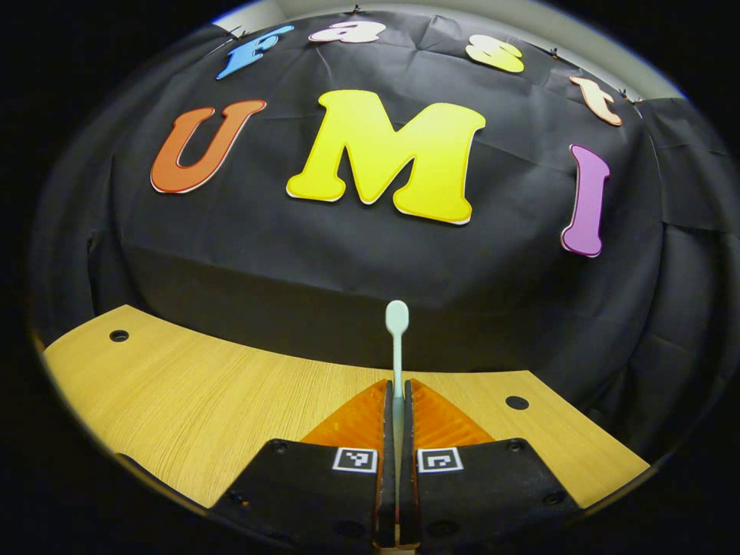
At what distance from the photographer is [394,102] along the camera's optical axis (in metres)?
0.402

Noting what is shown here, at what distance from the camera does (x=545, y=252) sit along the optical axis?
44.1 cm

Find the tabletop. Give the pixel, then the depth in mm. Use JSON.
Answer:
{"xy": [220, 401], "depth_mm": 268}

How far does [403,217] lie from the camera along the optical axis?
0.438m

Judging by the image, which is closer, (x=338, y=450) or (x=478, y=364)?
(x=338, y=450)

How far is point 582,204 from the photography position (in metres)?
0.397

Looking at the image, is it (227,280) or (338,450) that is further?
(227,280)

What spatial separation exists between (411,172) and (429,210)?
0.093 m

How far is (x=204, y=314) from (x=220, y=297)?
67 millimetres

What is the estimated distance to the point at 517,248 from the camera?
447mm

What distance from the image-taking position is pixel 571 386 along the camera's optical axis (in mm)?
498

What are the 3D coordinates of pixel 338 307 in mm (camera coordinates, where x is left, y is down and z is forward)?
(59, 62, 456)

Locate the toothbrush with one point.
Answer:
(397,339)

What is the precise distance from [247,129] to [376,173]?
1.073 ft

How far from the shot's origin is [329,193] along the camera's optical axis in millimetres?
427

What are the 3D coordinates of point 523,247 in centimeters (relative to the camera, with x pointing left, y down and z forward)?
(-32.0, -7.6, 44.6)

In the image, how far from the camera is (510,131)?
1.361 ft

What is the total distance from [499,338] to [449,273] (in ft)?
0.720
